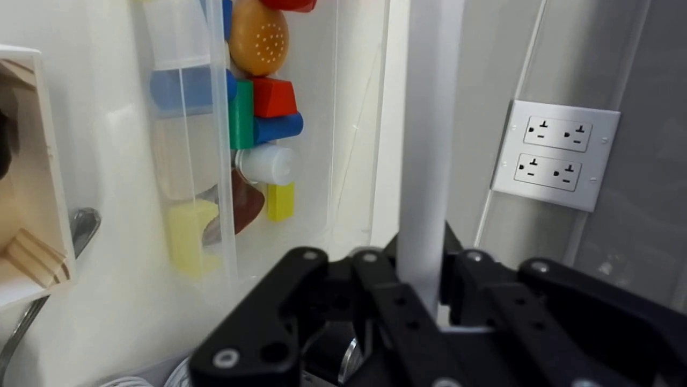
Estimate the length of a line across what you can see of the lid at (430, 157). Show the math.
True size ~ 1.4 cm
Endpoints: (403, 155), (451, 159)
Size in the image = sqrt((451 - 403)**2 + (159 - 155)**2) = 48 px
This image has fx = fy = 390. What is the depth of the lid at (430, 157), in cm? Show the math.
Distance from the camera = focal length * true size / size in the image = 390 * 1.4 / 48 = 11.4 cm
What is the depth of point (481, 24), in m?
0.528
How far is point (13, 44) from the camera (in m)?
0.230
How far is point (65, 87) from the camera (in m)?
0.259
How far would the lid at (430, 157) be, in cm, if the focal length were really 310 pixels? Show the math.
Distance from the camera = focal length * true size / size in the image = 310 * 1.4 / 48 = 9.0 cm
